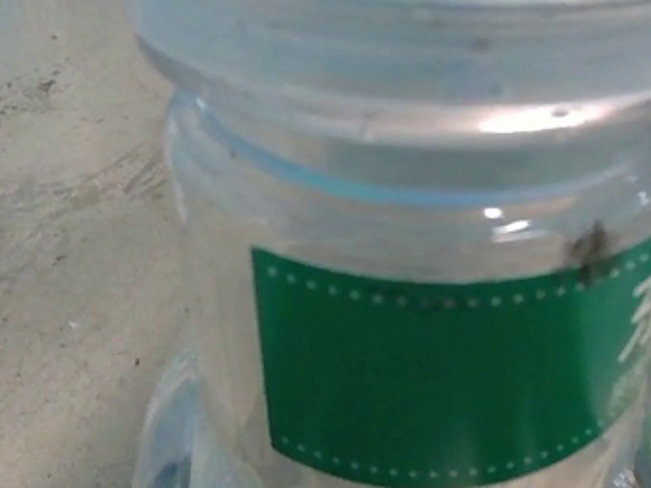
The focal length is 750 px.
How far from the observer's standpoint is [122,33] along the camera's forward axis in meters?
0.506

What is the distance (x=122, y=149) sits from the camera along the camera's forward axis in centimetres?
36.2

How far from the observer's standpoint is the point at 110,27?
1.688ft

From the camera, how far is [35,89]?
430 mm

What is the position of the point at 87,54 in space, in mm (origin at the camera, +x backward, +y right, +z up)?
(-472, -144, 115)

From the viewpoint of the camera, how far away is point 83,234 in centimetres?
30.2

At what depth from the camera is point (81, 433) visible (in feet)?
0.708

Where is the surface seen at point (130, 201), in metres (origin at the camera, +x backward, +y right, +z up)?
(-0.320, -0.080, 0.018)

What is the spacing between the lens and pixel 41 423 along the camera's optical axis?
220mm

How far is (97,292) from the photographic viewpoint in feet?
0.885

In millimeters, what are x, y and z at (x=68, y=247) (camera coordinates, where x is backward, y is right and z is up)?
(-295, -96, -1)

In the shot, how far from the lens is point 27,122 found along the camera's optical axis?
39.3cm
